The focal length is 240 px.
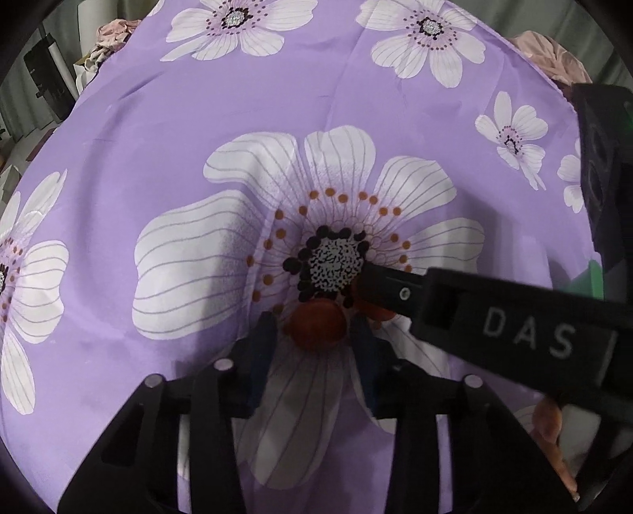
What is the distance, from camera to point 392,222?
15.0cm

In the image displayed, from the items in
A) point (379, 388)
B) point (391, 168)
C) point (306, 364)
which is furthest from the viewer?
point (391, 168)

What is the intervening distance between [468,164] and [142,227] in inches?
12.51

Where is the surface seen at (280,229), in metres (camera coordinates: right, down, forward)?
(-0.020, -0.016, 0.130)

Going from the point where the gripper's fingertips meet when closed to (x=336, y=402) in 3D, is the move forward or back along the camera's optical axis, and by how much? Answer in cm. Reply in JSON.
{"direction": "back", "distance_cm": 1.9}

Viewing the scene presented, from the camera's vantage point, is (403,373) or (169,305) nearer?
(403,373)

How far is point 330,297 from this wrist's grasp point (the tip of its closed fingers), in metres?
0.015

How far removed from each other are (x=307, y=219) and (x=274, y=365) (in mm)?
82

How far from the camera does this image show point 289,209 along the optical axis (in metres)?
0.134

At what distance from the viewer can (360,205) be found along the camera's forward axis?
146 mm

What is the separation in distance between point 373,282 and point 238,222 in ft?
0.233

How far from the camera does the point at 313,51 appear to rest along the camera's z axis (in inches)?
10.51

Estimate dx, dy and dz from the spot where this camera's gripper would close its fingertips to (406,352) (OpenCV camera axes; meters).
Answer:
(0.054, 0.022, 0.002)

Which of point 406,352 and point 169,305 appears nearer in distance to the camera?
point 169,305

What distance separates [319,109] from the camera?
205mm

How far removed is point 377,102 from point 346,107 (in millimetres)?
55

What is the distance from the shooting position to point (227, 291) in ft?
0.335

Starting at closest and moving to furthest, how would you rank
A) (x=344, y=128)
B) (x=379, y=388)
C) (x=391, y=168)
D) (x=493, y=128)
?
(x=379, y=388), (x=391, y=168), (x=344, y=128), (x=493, y=128)

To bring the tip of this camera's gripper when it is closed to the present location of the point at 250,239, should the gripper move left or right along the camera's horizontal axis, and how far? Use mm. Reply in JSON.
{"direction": "left", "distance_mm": 33}

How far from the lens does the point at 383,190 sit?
150mm

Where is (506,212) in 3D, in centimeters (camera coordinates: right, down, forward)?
(19.1, -4.7, 18.6)

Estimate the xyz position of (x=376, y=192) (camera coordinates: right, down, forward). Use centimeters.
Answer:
(3.8, -4.3, 14.9)

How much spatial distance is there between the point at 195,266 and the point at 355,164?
0.114 m

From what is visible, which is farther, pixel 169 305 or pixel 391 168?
pixel 391 168

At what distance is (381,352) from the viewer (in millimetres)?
87

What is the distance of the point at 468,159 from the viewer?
0.777 feet

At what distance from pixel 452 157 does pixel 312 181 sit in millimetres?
189
